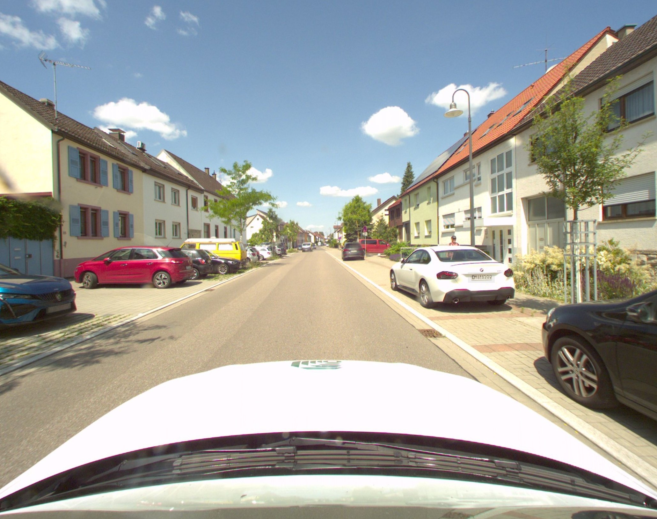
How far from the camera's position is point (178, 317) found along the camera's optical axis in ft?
22.3

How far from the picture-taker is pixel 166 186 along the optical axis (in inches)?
955

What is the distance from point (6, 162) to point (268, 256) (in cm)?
2083

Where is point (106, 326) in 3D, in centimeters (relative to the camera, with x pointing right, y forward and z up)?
(-452, 614, -136)

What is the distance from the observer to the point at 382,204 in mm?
66493

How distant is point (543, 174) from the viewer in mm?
5746

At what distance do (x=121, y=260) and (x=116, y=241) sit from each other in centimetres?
864

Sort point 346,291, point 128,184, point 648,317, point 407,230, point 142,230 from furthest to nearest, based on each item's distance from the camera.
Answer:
point 407,230 > point 142,230 > point 128,184 > point 346,291 > point 648,317

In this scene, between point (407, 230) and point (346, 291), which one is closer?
point (346, 291)

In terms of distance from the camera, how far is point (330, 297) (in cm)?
898

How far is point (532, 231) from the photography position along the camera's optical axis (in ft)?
49.3

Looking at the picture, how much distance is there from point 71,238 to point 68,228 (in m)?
0.55

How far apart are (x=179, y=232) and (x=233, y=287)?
17819 mm

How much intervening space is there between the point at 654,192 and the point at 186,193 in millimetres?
29532

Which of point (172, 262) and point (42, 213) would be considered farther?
point (42, 213)

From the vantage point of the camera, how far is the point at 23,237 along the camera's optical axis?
12000 mm

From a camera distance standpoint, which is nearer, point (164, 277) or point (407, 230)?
point (164, 277)

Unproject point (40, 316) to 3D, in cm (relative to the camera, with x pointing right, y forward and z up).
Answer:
(-557, 575, -108)

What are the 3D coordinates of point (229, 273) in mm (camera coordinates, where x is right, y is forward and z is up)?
(-5588, 17204, -781)

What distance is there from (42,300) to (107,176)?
15.0 m

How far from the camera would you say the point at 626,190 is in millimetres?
10338

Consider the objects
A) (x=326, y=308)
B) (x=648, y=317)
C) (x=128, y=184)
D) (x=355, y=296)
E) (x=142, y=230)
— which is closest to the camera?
(x=648, y=317)

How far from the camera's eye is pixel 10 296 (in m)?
5.28
